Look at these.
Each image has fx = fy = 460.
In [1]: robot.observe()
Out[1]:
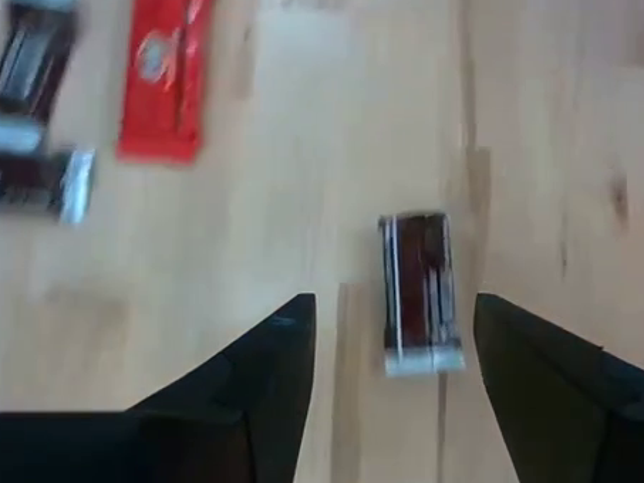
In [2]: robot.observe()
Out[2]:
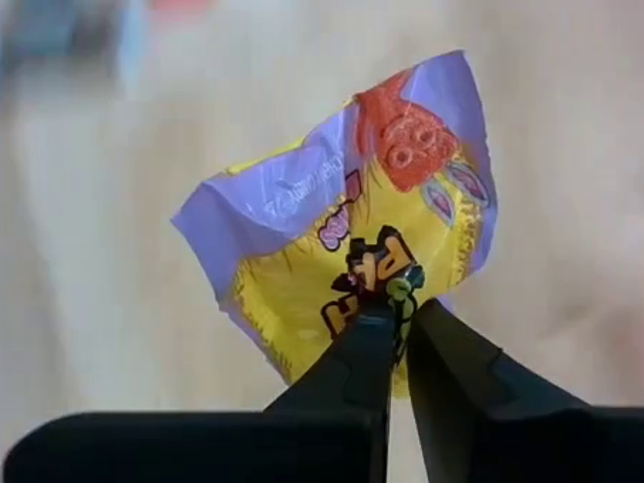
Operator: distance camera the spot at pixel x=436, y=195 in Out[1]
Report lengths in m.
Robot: About 0.207 meters.
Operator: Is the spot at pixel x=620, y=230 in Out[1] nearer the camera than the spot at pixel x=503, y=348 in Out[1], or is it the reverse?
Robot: Pretty sure it's the spot at pixel x=503, y=348 in Out[1].
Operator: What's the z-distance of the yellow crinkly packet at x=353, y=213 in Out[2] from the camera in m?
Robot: That's 0.101 meters.
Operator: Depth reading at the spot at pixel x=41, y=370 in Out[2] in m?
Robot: It's 0.220 meters away.
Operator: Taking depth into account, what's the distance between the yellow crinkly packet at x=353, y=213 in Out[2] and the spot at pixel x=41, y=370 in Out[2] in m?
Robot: I'd say 0.189 meters.
